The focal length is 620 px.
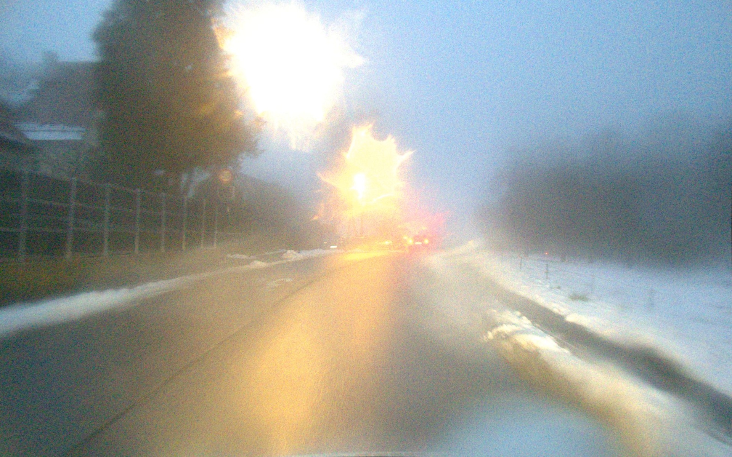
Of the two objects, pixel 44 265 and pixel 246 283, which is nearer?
pixel 44 265

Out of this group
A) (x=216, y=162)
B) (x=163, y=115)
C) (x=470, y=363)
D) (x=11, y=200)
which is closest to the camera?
(x=470, y=363)

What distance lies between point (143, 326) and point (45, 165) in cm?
2665

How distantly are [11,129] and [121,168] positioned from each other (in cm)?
389

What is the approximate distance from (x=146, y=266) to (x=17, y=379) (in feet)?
42.5

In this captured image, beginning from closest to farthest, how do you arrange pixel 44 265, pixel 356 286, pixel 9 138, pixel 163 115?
pixel 44 265 → pixel 356 286 → pixel 9 138 → pixel 163 115

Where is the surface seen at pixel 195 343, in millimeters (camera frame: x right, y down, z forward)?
(-2284, 1457, 7938)

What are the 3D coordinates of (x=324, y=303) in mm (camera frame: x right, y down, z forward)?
(-930, 1471, 11999)

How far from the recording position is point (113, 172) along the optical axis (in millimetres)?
23026

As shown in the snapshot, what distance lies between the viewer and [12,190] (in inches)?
487

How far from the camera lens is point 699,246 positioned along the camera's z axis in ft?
107

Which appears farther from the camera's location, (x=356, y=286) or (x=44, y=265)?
(x=356, y=286)

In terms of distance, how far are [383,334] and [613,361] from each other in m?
3.26

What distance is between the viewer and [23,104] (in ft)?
109

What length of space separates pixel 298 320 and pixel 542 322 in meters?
3.77

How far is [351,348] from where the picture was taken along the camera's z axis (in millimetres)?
7630

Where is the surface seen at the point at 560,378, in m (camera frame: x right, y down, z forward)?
(1.80, 1.40, 5.88)

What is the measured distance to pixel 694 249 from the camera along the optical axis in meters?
33.5

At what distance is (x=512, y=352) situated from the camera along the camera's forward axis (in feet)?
24.0

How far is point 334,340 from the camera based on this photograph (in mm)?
8140

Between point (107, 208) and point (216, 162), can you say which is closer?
point (107, 208)

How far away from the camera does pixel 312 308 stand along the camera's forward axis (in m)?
11.3

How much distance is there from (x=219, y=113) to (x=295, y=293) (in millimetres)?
12814
